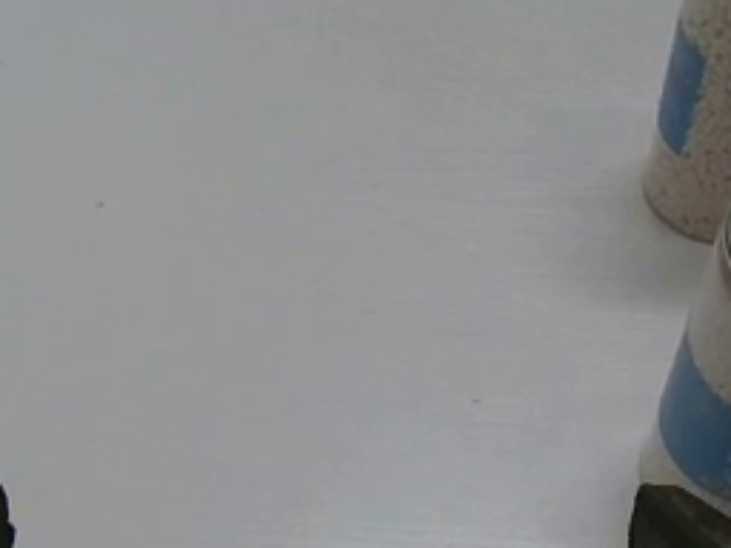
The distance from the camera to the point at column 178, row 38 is 0.541 metres.
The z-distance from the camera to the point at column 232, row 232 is 0.472 metres.
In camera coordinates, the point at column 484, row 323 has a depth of 0.438 metres.
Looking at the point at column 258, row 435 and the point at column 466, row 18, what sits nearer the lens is the point at column 258, row 435.
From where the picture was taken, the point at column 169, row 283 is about 0.459 metres away.
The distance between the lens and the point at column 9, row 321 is 0.453 metres.
